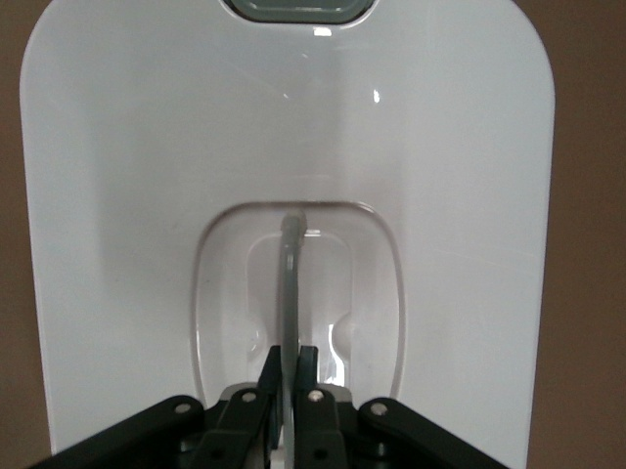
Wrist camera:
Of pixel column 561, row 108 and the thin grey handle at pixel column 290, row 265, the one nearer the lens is the thin grey handle at pixel column 290, row 265.
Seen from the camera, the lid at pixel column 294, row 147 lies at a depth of 15.4 centimeters.
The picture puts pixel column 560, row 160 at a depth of 20.1 centimeters.
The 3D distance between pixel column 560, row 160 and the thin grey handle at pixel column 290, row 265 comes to 15.9 centimeters.
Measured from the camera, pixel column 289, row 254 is 15.1 centimeters away.
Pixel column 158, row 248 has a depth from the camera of 16.0 centimeters.
